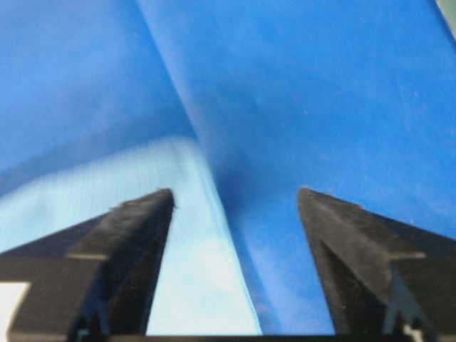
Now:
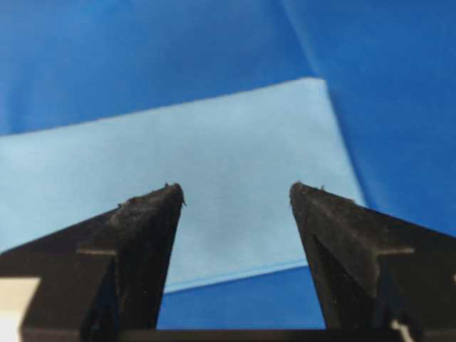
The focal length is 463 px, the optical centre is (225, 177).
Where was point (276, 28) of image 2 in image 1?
[120, 26]
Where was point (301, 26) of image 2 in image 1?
[159, 20]
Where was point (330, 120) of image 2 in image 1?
[210, 184]
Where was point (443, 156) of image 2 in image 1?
hidden
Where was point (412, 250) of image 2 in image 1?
on the gripper
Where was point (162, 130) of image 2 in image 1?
out of view
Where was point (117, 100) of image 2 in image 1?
out of view
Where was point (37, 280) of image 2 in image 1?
on the gripper
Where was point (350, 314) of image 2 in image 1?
on the gripper
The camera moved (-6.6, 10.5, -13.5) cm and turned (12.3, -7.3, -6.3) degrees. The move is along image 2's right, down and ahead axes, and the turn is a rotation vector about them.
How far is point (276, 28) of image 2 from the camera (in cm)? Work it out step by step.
Same point in image 1: (120, 26)
Lens distortion: small
Without the rotation = (120, 26) rotated by (-12.3, 7.3, 6.3) degrees = (195, 125)
Disparity in y = 125 - 28 = 97 px
Pixels from centre = 125 - 177 = -52 px
Depth = (focal length * move down - pixels from centre * move ahead) / disparity = (463 * 10.5 - (-52) * (-13.5)) / 97 = (4861.5 - 702) / 97 = 4159.5 / 97 = 42.9 cm
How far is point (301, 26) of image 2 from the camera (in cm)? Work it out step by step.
Same point in image 1: (159, 20)
Lens distortion: small
Without the rotation = (159, 20) rotated by (-12.3, 7.3, 6.3) degrees = (232, 123)
Disparity in y = 123 - 26 = 97 px
Pixels from centre = 123 - 177 = -54 px
Depth = (focal length * move down - pixels from centre * move ahead) / disparity = (463 * 10.5 - (-54) * (-13.5)) / 97 = (4861.5 - 729) / 97 = 4132.5 / 97 = 42.6 cm
